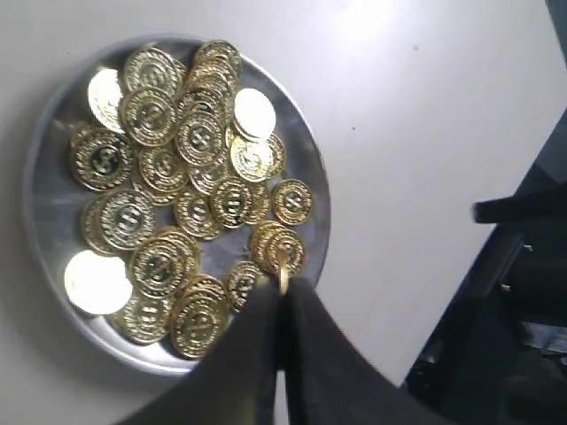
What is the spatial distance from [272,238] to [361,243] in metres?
0.10

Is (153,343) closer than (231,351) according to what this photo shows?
No

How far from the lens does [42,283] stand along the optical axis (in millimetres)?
223

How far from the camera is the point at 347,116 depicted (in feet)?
1.24

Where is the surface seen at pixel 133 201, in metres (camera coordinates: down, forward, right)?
(0.005, 0.249, -0.084)

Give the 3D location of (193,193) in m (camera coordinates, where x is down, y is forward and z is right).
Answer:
(0.000, 0.275, -0.056)

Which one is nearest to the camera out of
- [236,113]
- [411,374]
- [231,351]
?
[231,351]

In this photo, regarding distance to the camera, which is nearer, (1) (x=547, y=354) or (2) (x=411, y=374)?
(2) (x=411, y=374)

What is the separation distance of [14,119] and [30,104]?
0.01m

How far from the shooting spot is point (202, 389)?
0.220 feet

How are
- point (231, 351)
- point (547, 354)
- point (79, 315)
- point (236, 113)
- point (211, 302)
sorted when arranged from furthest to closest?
1. point (547, 354)
2. point (236, 113)
3. point (211, 302)
4. point (79, 315)
5. point (231, 351)

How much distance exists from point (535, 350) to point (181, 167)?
423mm

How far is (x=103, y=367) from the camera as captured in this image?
9.34 inches

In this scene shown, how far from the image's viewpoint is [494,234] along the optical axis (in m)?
0.50

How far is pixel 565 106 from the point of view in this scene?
0.69m

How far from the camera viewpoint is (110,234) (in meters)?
0.24

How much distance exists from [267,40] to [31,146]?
18.5cm

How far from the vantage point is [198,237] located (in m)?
0.28

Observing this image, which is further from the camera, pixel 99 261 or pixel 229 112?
pixel 229 112

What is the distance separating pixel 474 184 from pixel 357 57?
8.46 inches

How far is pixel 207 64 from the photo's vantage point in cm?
27.7

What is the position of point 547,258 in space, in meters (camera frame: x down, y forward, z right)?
(0.066, 0.448, 0.269)

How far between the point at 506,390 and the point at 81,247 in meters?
0.43
